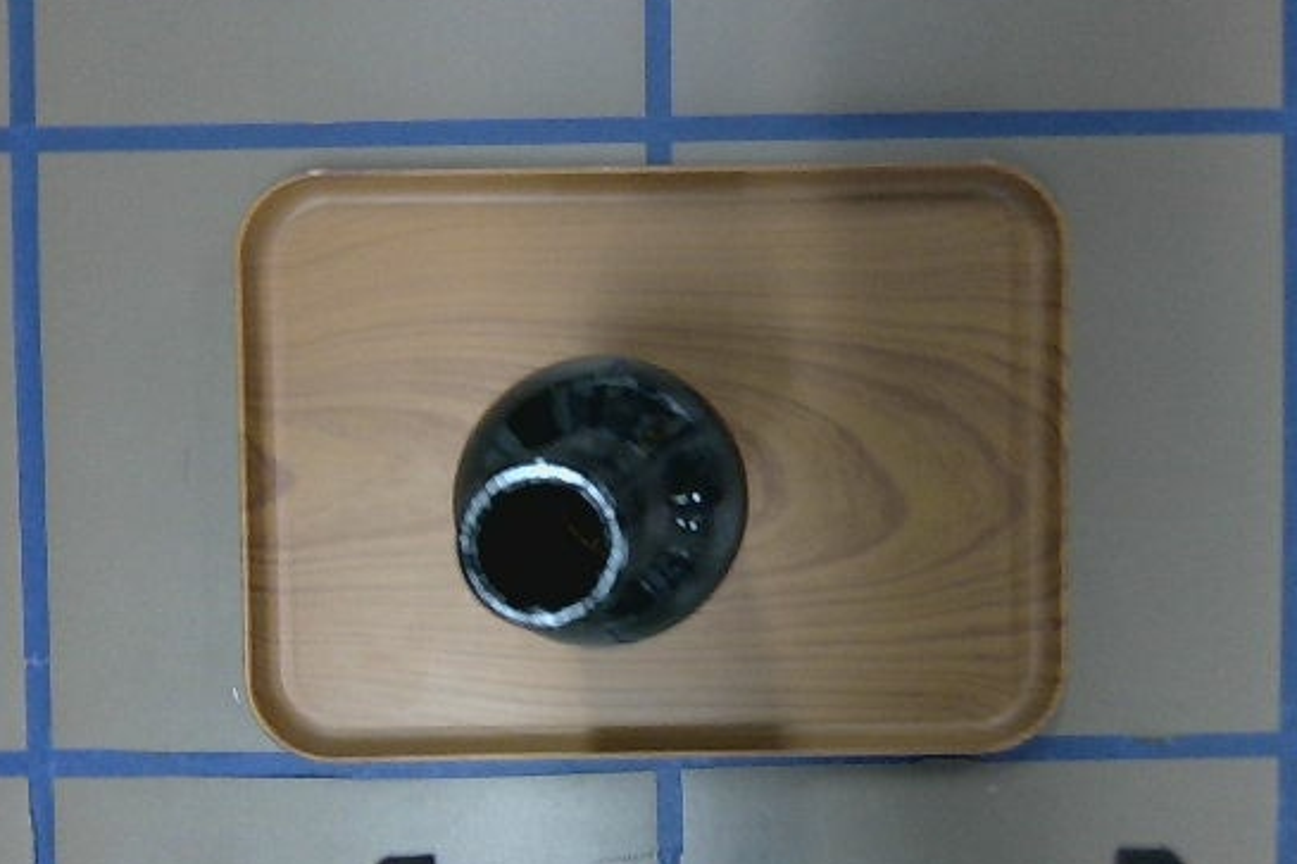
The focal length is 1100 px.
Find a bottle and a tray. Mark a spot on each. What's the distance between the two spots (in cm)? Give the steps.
Bottle: at (598, 484), depth ≈ 22.8 cm
Tray: at (862, 317), depth ≈ 42.1 cm
Offset across the image ≈ 10.6 cm
Depth offset = 42.1 − 22.8 = 19.3 cm
Distance = √(offset across the image² + depth offset²) = √(10.6² + 19.3²) = 22.0 cm
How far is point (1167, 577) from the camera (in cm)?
42.7
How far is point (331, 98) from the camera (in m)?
0.418
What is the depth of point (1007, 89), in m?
0.420
